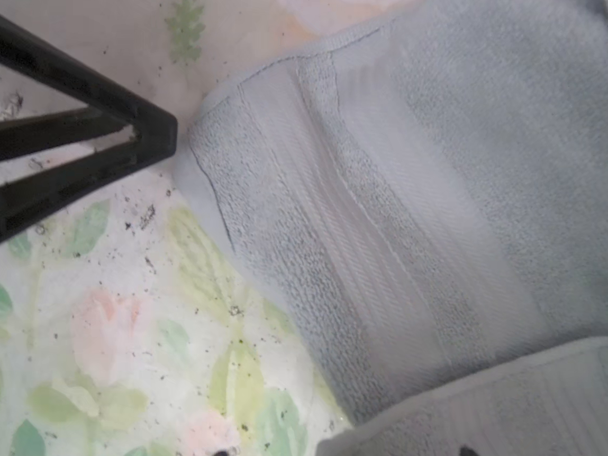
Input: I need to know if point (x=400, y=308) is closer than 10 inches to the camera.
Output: yes
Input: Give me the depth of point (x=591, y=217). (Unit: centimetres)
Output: approximately 12.3 centimetres
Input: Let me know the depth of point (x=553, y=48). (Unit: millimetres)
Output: approximately 115 millimetres
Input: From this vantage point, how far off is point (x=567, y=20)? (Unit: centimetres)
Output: approximately 11.1 centimetres
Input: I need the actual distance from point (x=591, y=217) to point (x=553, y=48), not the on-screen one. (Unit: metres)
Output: approximately 0.058 metres
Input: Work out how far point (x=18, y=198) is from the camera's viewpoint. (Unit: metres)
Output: approximately 0.118 metres
